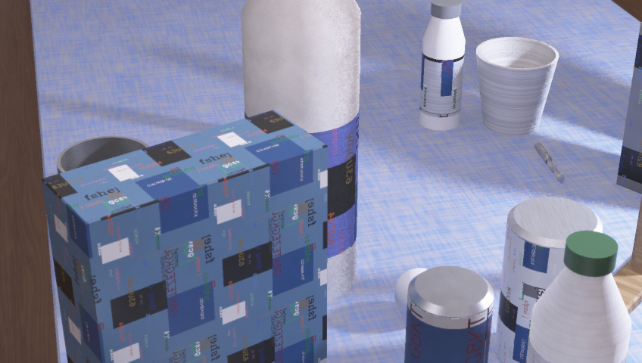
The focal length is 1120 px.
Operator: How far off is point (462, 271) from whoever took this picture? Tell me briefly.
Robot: It's about 70.5 centimetres away.
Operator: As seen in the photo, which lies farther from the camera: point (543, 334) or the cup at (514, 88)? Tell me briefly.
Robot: That's the cup at (514, 88).
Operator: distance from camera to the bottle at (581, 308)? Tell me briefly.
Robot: The depth is 65.5 centimetres.
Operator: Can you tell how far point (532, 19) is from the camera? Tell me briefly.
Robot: About 143.8 centimetres from the camera.
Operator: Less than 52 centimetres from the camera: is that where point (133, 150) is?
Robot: No.
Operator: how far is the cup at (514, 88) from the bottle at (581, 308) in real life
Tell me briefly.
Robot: ~49.5 centimetres
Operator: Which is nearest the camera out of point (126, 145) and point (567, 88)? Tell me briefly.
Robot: The nearer one is point (126, 145).
